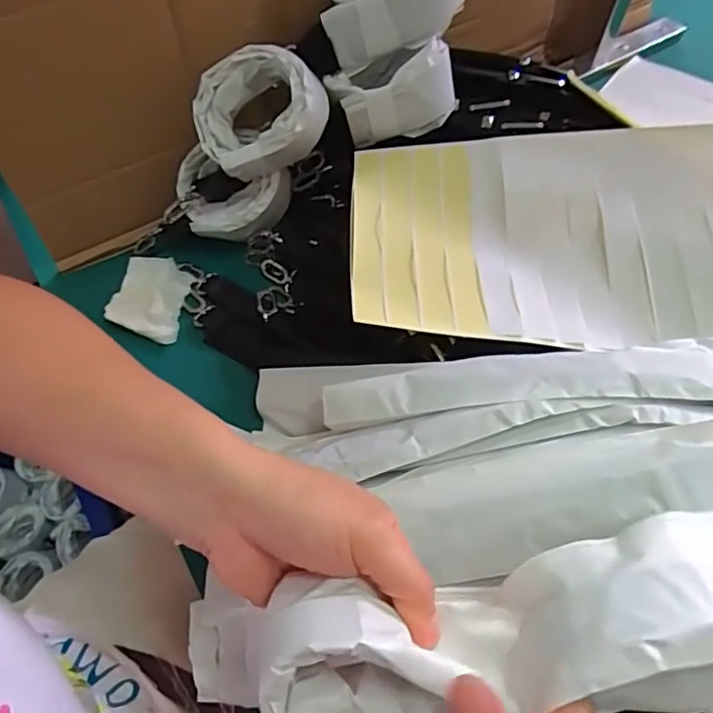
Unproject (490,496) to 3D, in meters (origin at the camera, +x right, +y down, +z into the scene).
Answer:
(0.068, 0.073, 0.314)

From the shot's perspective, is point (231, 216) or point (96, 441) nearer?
point (96, 441)

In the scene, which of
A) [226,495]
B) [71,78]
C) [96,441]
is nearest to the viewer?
[226,495]

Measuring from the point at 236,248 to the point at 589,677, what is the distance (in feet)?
1.365

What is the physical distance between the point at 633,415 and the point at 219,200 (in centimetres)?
36.0

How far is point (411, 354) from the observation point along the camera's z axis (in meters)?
0.413

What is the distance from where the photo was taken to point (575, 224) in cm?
45.6

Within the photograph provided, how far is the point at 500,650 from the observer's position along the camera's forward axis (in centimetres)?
24.5

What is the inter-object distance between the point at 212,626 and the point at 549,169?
40.6 centimetres

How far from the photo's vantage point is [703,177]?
17.41 inches

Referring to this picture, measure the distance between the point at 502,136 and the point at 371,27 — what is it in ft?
0.440

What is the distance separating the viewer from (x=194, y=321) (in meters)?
0.481

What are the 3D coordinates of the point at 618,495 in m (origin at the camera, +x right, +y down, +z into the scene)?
(0.125, 0.067, 0.295)

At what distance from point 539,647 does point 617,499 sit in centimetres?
9.3

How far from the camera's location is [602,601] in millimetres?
229

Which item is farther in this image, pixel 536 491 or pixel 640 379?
pixel 640 379

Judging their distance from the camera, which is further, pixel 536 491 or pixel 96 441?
pixel 536 491

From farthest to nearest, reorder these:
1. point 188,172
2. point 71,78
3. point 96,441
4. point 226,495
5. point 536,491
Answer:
point 188,172 → point 71,78 → point 536,491 → point 96,441 → point 226,495

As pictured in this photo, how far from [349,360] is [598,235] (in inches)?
8.12

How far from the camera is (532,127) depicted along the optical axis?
48.2cm

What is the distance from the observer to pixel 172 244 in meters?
0.515

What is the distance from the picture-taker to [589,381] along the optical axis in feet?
1.129

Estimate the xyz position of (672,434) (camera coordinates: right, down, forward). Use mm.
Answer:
(156, 39, 308)
